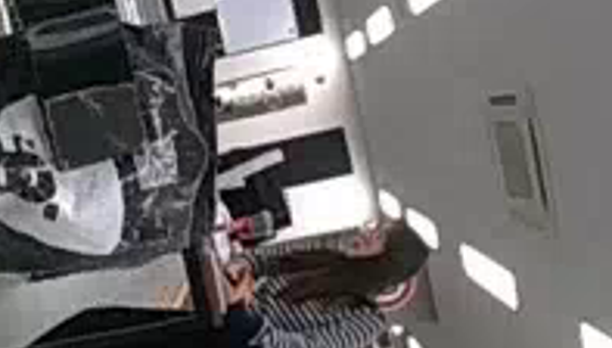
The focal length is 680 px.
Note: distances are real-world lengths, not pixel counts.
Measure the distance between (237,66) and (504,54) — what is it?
3465 mm

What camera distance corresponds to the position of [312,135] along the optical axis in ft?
24.47

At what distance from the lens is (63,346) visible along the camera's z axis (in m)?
1.76

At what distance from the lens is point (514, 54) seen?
4.35 meters

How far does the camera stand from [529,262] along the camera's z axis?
4781mm

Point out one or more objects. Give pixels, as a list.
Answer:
- packet (169, 184)

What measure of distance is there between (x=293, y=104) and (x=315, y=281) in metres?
5.58

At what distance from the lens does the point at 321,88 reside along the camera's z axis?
7457 mm

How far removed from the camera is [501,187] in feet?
16.22

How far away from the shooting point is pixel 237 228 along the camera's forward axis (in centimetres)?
221.5

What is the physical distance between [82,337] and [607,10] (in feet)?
9.12

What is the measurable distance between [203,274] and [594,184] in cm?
271.3

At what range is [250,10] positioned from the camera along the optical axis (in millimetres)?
7094

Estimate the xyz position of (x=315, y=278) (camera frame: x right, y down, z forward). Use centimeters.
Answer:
(2.0, 29.7, 194.8)

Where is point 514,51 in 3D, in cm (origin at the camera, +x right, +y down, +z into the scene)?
(122.2, -73.6, 433.6)
